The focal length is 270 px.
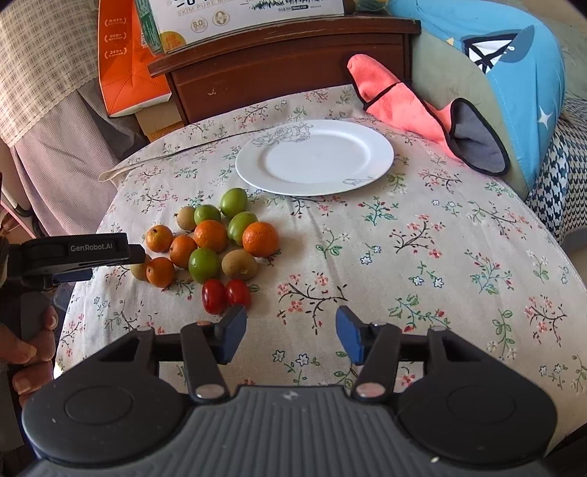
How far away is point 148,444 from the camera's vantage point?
0.036 meters

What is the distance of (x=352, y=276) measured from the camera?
8.59 inches

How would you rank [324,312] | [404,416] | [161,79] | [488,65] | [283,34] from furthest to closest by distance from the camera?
[161,79] → [283,34] → [488,65] → [324,312] → [404,416]

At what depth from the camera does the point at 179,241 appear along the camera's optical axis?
24.5 cm

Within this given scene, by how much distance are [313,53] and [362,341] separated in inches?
18.67

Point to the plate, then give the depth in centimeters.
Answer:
(374, 161), 31.1 centimeters

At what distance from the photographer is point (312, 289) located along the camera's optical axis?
0.706 feet

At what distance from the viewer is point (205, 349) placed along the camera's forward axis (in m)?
0.075

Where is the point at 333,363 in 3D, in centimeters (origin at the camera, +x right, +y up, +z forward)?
(3.0, -8.1, 17.5)

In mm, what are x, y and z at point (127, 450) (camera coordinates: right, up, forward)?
(-30, -38, 33)

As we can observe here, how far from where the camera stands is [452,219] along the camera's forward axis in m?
0.241

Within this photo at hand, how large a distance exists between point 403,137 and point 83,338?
497 mm

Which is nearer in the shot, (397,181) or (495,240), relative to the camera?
(495,240)

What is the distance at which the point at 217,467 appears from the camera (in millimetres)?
34

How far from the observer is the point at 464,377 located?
0.176 ft

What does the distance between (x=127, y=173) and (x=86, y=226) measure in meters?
0.246

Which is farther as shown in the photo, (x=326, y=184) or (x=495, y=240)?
(x=326, y=184)

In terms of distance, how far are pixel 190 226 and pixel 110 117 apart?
45.2cm
